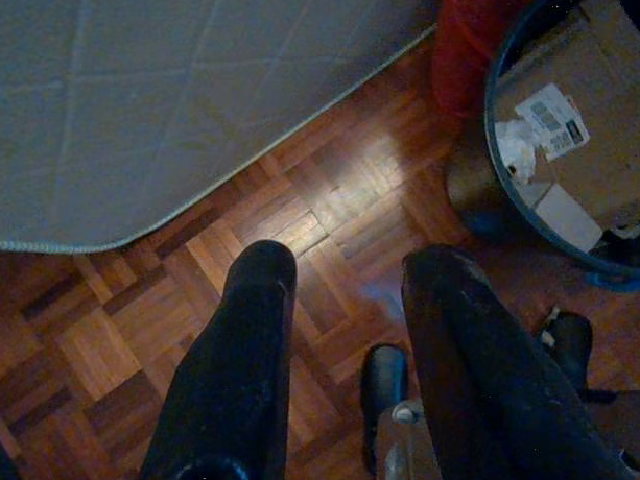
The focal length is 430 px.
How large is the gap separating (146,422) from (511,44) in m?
0.711

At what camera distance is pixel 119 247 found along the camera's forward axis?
0.689m

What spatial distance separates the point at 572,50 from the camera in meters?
0.442

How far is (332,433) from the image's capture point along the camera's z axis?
0.650 meters

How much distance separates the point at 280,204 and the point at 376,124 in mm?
198

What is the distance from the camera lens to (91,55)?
28.8 cm

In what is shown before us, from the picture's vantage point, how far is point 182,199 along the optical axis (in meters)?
0.636

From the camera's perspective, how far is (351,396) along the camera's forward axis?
2.147 ft

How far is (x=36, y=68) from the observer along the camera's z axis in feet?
0.890

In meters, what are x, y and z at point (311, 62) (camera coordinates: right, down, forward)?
(-0.010, -0.207, 0.495)

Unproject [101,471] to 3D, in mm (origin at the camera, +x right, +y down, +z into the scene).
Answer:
(-347, 368, 671)

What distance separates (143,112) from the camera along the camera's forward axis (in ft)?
1.251

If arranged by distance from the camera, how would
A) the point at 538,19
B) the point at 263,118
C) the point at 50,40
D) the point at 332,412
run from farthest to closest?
the point at 332,412 > the point at 263,118 > the point at 538,19 > the point at 50,40

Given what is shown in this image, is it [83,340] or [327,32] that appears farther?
[83,340]

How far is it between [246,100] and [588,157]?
39.0 cm

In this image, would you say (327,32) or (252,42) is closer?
(252,42)

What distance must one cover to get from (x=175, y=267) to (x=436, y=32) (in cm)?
51.4
